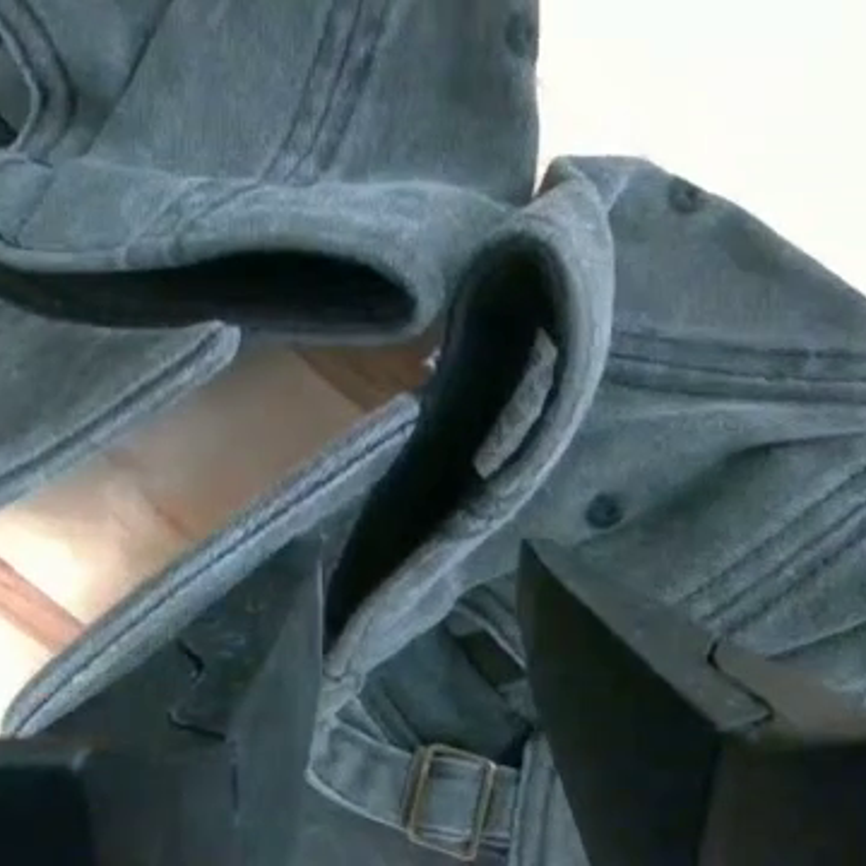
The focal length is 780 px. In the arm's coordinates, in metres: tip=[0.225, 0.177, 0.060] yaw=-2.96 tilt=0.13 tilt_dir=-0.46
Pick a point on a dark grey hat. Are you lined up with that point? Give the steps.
Dark grey hat: at (703, 458)
Spot straight below the gripper: (436, 423)
Error right in the picture ≈ 0.054 m
Error up in the picture ≈ -0.002 m
Picture right, in the arm's axes = (cos(yaw), sin(yaw)) = (cos(-2.96), sin(-2.96)) = (-0.984, -0.181)
Picture up, in the arm's axes = (-sin(yaw), cos(yaw)) = (0.181, -0.984)
Move = error right × picture right + error up × picture up = 0.054 × (-0.984, -0.181) + (-0.002) × (0.181, -0.984) = (-0.053, -0.008) m
Goal = tip + move = (0.225, 0.177) + (-0.053, -0.008) = (0.172, 0.169) m
Length of the move = √((-0.053)² + (-0.008)²) = 0.054 m
Lined up (within 0.02 m)? 0.054 ≥ 0.02, so no
